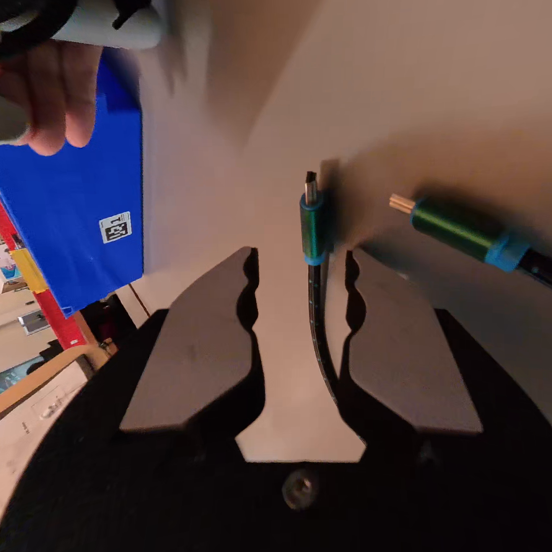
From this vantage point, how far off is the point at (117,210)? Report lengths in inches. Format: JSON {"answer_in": 12.8}
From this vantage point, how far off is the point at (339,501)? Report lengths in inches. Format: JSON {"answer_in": 1.8}
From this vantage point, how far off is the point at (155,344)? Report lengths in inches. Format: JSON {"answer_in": 3.3}
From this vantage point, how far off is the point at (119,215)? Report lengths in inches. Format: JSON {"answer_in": 13.0}
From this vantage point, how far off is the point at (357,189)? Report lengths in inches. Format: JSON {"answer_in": 5.0}
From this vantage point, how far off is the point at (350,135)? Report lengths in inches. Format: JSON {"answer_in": 4.7}
